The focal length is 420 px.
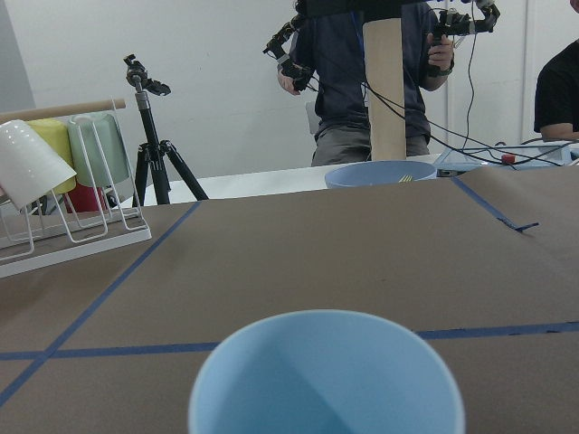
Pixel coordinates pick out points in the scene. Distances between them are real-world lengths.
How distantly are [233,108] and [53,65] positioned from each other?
1045 millimetres

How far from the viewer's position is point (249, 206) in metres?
0.627

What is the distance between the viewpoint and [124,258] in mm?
485

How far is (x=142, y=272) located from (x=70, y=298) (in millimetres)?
71

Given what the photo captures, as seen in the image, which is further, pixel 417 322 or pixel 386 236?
pixel 386 236

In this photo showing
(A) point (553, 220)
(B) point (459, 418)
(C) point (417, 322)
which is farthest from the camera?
(A) point (553, 220)

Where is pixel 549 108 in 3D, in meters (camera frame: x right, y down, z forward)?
(0.908, -0.387, 1.468)

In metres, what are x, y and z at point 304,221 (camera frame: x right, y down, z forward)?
(0.018, 0.003, 0.529)

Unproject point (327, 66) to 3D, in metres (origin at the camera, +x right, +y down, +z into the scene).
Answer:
(0.135, -0.559, 1.536)

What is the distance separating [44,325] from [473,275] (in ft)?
1.189

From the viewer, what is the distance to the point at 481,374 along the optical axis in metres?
0.238

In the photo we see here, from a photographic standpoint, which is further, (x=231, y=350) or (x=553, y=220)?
(x=553, y=220)

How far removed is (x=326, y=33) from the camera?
1507 mm

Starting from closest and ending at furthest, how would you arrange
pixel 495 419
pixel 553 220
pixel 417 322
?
pixel 495 419 → pixel 417 322 → pixel 553 220

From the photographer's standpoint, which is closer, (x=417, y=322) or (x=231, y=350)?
(x=231, y=350)

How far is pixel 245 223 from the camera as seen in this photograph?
21.64 inches

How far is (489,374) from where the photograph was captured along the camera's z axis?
237mm

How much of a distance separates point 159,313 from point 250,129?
87.95 inches

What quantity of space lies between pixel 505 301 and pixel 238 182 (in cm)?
100.8

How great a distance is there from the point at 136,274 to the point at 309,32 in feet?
4.576

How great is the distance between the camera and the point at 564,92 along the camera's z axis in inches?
56.68

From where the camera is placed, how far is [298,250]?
44.3cm

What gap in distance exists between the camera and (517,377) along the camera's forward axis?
23.2 centimetres
